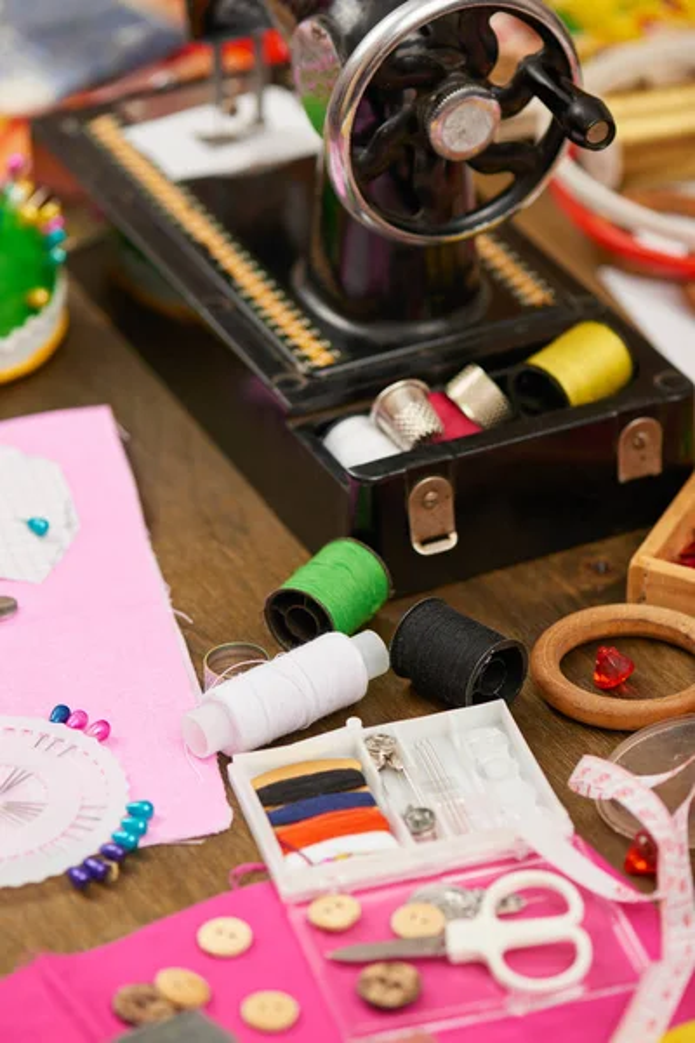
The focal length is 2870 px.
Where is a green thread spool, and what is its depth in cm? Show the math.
Location: (329, 593)
Edges: (270, 630), (383, 562)
Size in pixels = √((383 - 270)² + (630 - 562)²) = 132 px
Real size ≈ 4.0 cm
Depth = focal length × real size / size in pixels = 2870 × 4.0 / 132 = 87.0 cm
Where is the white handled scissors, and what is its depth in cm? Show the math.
Location: (499, 936)
Edges: (329, 956), (582, 929)
Size in pixels = √((582 - 329)² + (956 - 929)²) = 254 px
Real size ≈ 6.8 cm
Depth = focal length × real size / size in pixels = 2870 × 6.8 / 254 = 76.8 cm
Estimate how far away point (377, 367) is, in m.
0.915
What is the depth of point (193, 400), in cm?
97.8
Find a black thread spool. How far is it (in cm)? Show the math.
Location: (456, 656)
Edges: (395, 633), (522, 682)
Size in pixels = √((522 - 395)² + (682 - 633)²) = 136 px
Real size ≈ 4.0 cm
Depth = focal length × real size / size in pixels = 2870 × 4.0 / 136 = 84.4 cm
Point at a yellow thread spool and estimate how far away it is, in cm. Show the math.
Location: (574, 369)
Edges: (515, 395), (626, 348)
Size in pixels = √((626 - 515)² + (395 - 348)²) = 121 px
Real size ≈ 3.8 cm
Depth = focal length × real size / size in pixels = 2870 × 3.8 / 121 = 90.1 cm
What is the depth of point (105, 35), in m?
1.154
